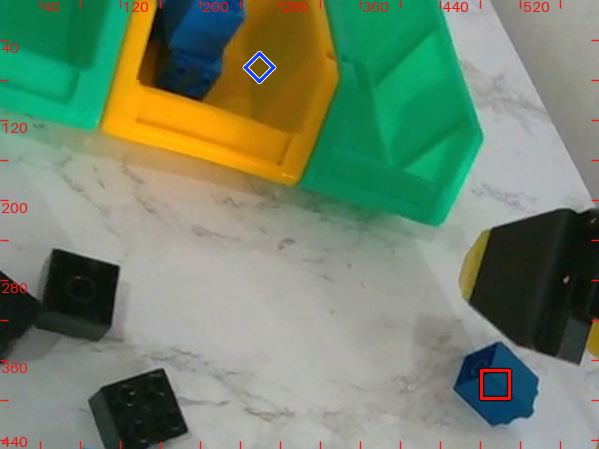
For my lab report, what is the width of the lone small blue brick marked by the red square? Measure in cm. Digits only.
5.3

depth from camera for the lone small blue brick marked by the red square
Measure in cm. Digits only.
38.9

